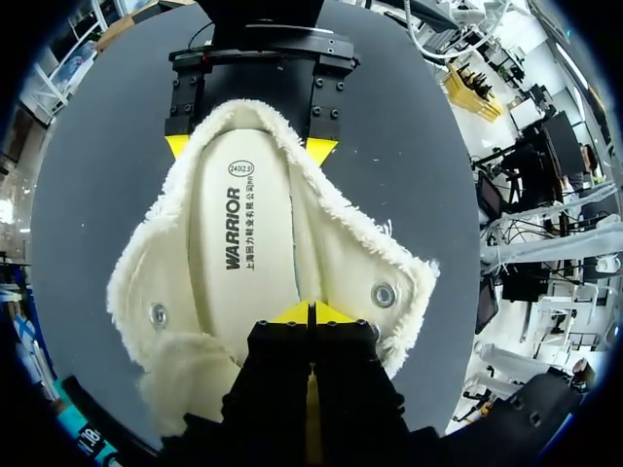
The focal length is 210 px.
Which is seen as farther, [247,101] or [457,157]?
[457,157]

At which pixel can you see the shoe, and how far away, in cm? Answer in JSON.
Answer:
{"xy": [321, 254], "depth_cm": 10.7}

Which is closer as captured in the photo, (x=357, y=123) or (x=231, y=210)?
(x=231, y=210)

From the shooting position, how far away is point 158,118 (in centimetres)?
13.7

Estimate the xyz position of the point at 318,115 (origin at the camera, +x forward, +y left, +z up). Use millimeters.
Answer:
(117, -3, 72)

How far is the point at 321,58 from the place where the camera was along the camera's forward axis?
0.095 meters

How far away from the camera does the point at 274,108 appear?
15.9cm

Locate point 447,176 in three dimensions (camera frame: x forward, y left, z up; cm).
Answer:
(19.0, -14.9, 5.8)

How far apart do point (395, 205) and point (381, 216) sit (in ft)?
0.062

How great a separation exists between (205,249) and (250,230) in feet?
0.099

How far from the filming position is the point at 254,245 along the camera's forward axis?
0.119 metres

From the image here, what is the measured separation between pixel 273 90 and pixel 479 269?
11.90 inches

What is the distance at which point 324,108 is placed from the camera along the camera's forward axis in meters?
0.117

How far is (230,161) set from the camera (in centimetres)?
12.1

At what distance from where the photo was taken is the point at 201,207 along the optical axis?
115mm

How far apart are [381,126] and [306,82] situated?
8.9 cm

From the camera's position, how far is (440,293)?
0.556 feet

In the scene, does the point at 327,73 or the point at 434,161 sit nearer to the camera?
the point at 327,73
